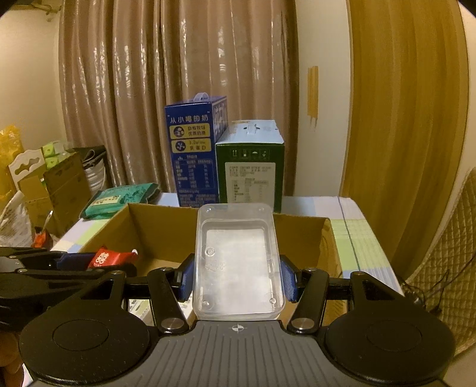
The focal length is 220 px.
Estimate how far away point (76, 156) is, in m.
1.06
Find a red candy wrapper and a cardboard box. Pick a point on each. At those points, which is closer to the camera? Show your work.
Red candy wrapper: pixel (104, 257), depth ≈ 17.4 cm
Cardboard box: pixel (250, 148), depth ≈ 38.2 cm
Depths: 17.4 < 38.2
Closer: red candy wrapper
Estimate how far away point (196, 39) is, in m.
1.07
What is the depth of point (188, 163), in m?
0.42
